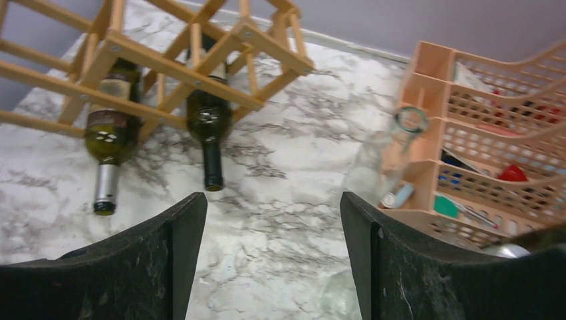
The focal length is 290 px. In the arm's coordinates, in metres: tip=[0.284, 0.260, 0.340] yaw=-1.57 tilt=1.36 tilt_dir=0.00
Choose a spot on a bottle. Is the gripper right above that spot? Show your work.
Bottle: at (113, 126)
Where the gripper would land: (282, 274)
Offset right in the image ≈ -0.246 m
Offset up in the image ≈ 0.189 m
Image right, in the arm's axes = (cos(yaw), sin(yaw)) = (cos(-1.57), sin(-1.57)) = (0.001, -1.000)
Image up, in the arm's axes = (-sin(yaw), cos(yaw)) = (1.000, 0.001)
Move = offset right · image right + offset up · image up = -0.246 · (0.001, -1.000) + 0.189 · (1.000, 0.001) = (0.189, 0.246) m
New position = tip + move = (0.284, 0.260) + (0.189, 0.246) = (0.473, 0.506) m
Distance to move = √(0.189² + 0.246²) = 0.310 m
Lined up (within 0.02 m)? 0.310 ≥ 0.02, so no
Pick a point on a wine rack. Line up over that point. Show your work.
Wine rack: at (107, 46)
Where the gripper would land: (282, 274)
Offset right in the image ≈ -0.195 m
Offset up in the image ≈ 0.213 m
Image right, in the arm's axes = (cos(yaw), sin(yaw)) = (cos(-1.57), sin(-1.57)) = (0.001, -1.000)
Image up, in the arm's axes = (-sin(yaw), cos(yaw)) = (1.000, 0.001)
Move = offset right · image right + offset up · image up = -0.195 · (0.001, -1.000) + 0.213 · (1.000, 0.001) = (0.213, 0.195) m
New position = tip + move = (0.284, 0.260) + (0.213, 0.195) = (0.497, 0.455) m
Distance to move = √(0.213² + 0.195²) = 0.289 m
Lined up already (within 0.02 m)? 0.289 ≥ 0.02, so no
